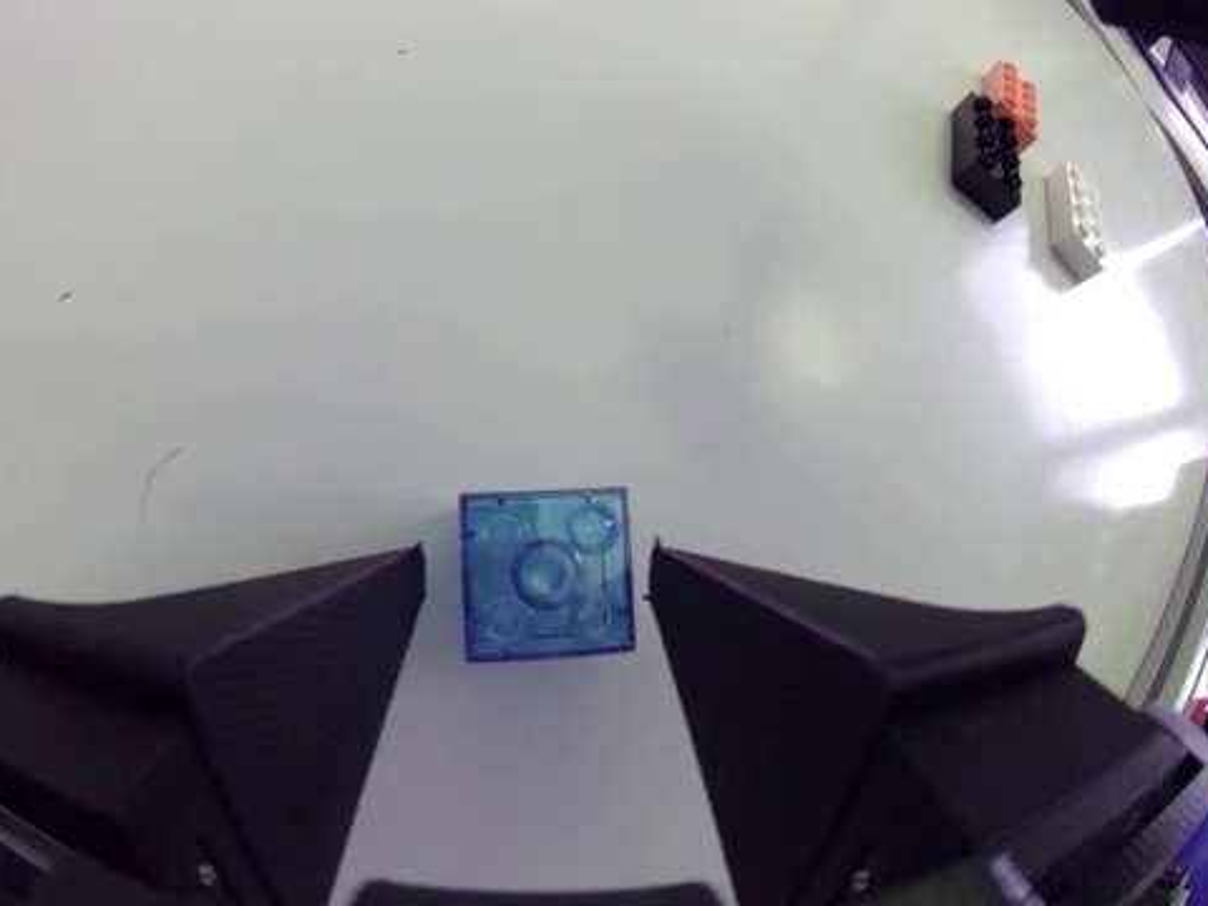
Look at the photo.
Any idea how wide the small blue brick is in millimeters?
34 millimetres
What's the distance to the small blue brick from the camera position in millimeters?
114 millimetres
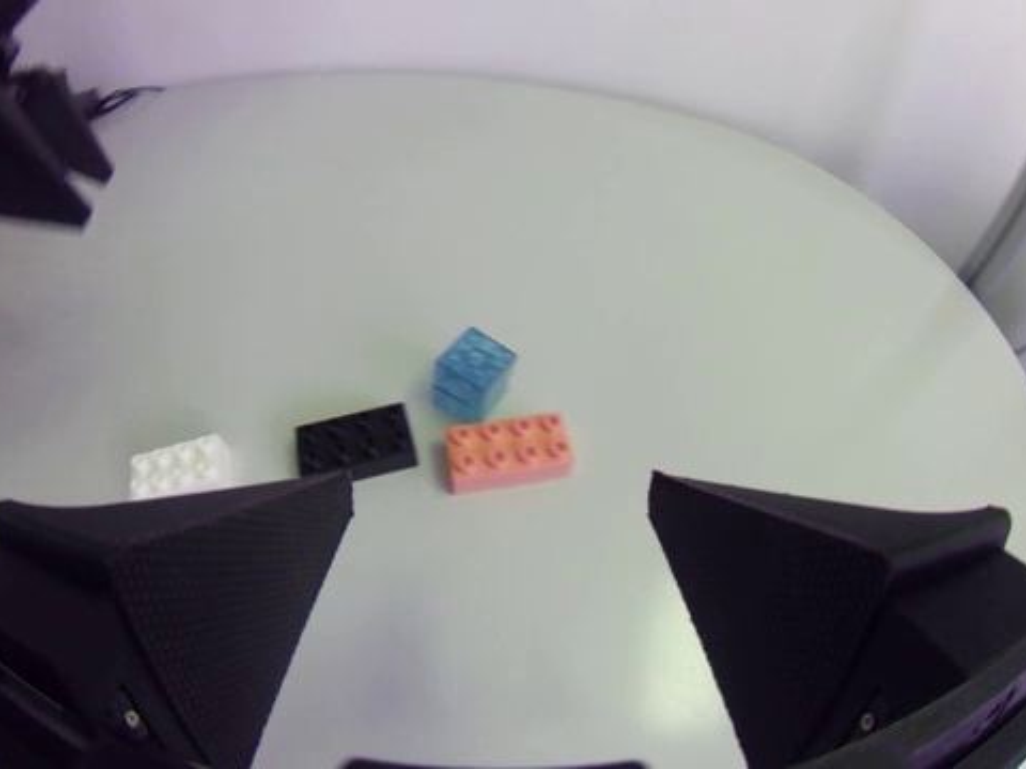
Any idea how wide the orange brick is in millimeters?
35 millimetres
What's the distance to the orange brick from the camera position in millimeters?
240 millimetres
